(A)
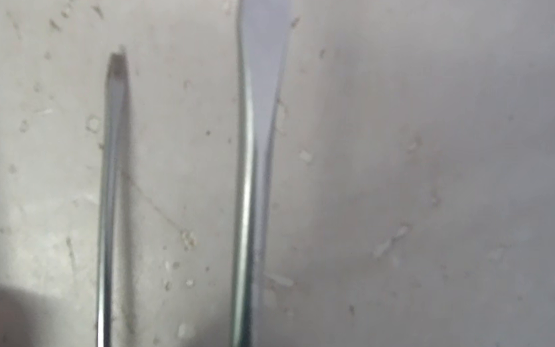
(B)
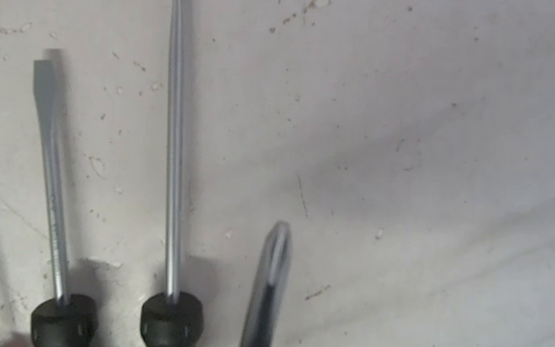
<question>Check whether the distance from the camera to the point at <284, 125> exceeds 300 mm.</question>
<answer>no</answer>
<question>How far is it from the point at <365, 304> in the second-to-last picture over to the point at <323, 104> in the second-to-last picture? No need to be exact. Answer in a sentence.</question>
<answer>That's roughly 39 mm.</answer>
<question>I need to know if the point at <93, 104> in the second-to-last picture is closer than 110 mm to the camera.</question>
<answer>yes</answer>
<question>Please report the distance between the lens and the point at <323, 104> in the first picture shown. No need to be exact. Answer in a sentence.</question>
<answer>The camera is 86 mm from the point at <323, 104> in the first picture shown.</answer>
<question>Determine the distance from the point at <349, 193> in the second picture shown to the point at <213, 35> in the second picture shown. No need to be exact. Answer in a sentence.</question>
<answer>I'd say 68 mm.</answer>
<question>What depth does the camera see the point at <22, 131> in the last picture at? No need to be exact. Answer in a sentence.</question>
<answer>The camera is 143 mm from the point at <22, 131> in the last picture.</answer>
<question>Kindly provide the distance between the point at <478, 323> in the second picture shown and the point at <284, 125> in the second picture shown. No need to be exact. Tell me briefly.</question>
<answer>Roughly 97 mm.</answer>
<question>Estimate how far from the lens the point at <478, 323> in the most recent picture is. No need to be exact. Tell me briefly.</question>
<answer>Looks like 173 mm.</answer>
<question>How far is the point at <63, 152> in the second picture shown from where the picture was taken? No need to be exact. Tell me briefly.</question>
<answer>145 mm, roughly.</answer>
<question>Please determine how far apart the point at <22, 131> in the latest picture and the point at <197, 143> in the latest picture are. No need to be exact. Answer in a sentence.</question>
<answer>It's about 59 mm.</answer>
